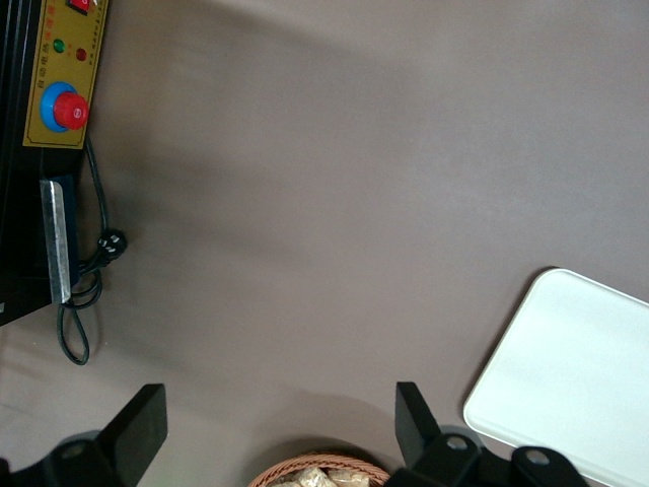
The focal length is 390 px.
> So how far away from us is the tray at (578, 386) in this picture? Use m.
0.534 m
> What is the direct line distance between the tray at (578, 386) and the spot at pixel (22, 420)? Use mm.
817 mm
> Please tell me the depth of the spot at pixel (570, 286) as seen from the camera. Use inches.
19.8 in
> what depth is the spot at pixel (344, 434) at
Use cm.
56.7 cm
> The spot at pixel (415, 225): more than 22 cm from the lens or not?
Yes
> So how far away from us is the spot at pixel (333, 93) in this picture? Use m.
0.478 m
